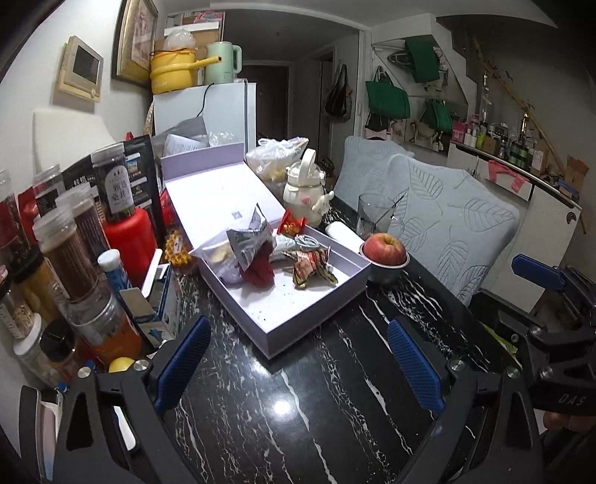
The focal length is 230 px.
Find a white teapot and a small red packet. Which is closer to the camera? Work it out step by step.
White teapot: pixel (305, 197), depth ≈ 50.1 cm
Small red packet: pixel (290, 227), depth ≈ 44.3 cm
Depths: 44.3 < 50.1
Answer: small red packet
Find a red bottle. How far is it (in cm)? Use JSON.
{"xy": [131, 236], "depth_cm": 28.0}
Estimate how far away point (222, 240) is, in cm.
39.1
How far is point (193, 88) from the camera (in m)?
0.777
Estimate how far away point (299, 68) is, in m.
2.821
